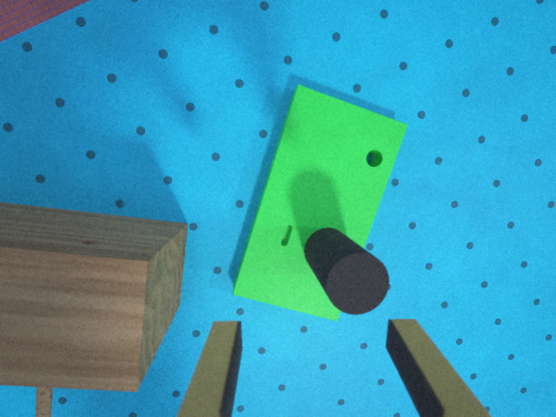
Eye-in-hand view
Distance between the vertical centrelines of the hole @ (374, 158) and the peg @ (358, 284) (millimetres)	74
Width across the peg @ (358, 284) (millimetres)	34
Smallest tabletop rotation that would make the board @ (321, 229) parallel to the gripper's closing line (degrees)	72
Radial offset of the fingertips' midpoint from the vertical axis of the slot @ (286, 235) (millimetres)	9
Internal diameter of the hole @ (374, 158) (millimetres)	12
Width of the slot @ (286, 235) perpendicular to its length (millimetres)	5
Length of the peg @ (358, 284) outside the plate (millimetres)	63
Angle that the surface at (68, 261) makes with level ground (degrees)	0
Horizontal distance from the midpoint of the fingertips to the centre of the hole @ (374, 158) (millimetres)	91
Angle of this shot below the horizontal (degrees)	80
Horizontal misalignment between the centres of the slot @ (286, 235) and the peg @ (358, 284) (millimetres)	32
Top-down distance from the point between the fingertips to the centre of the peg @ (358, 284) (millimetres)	35
